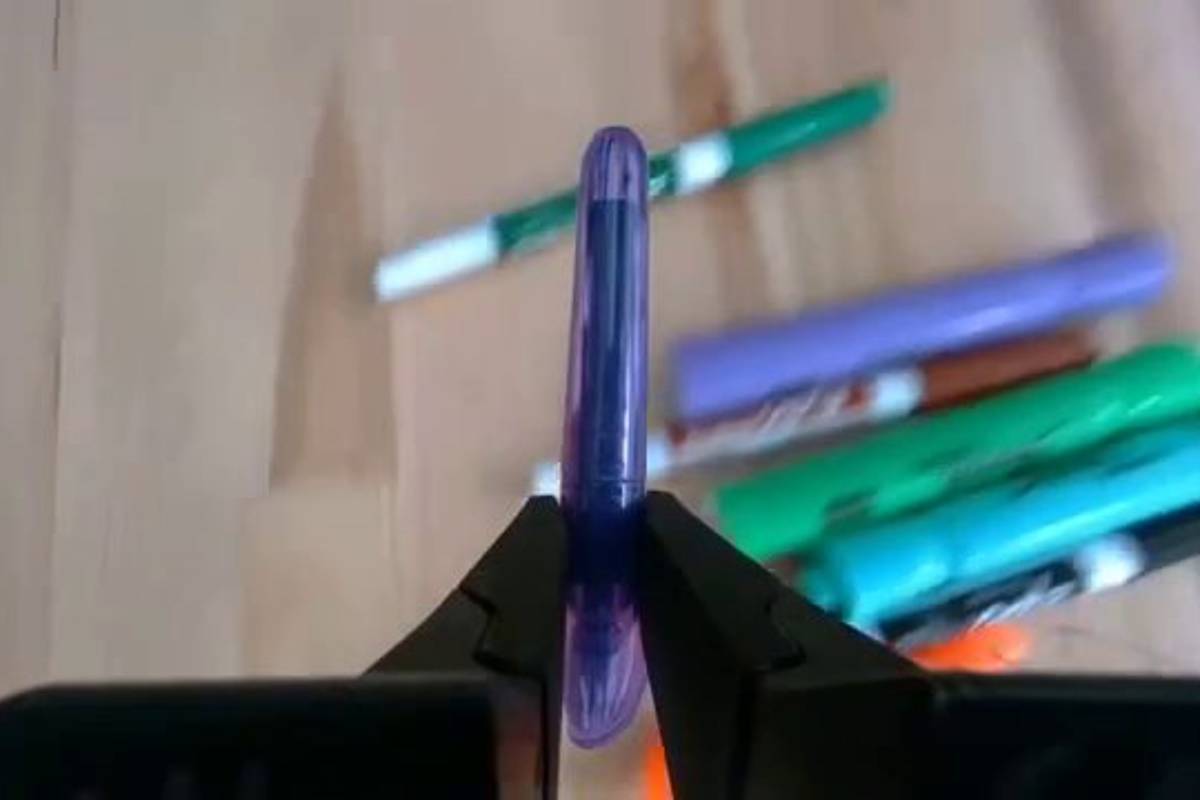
The depth of the blue marker located at column 885, row 570 is one hundred fifty millimetres.
The span of the purple marker located at column 836, row 343 from edge to edge is sixteen millimetres.
The straight-line distance between the purple marker located at column 836, row 343 and the green marker located at column 970, row 445 is thirty-six millimetres.
